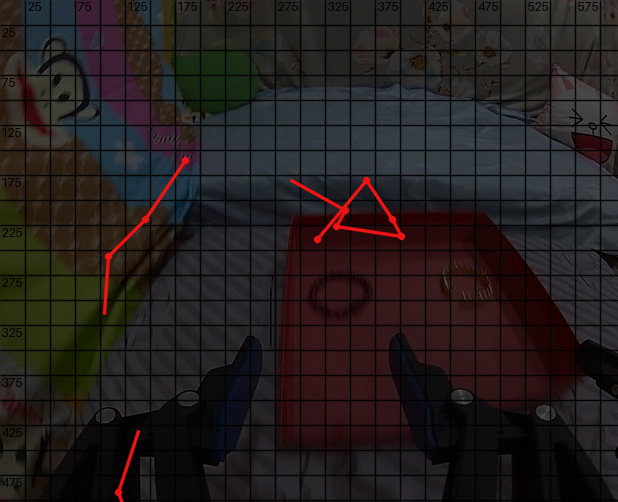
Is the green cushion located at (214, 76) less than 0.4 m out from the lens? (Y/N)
N
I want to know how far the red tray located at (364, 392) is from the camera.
I'd say 0.213 m.
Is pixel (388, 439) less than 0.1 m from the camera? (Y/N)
N
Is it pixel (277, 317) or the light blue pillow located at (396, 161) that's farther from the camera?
The light blue pillow located at (396, 161), I'd say.
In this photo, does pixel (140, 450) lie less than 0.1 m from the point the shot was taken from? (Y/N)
Y
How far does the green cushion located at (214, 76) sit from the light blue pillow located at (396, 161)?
0.734 m
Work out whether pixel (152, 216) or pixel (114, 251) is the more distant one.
I'd go with pixel (152, 216).
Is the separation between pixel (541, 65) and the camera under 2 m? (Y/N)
Y
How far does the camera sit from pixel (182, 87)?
Estimated at 0.792 m.
